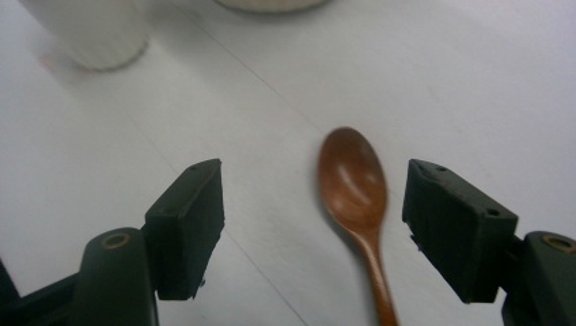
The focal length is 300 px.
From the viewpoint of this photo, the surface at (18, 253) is 17.7 cm away.
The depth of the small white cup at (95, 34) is 20.1 cm.
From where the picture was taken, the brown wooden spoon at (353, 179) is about 17.8 cm away.
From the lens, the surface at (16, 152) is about 20.4 cm away.
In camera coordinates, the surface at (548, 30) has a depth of 24.9 cm.
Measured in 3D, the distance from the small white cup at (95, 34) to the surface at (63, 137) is 7.6 cm.
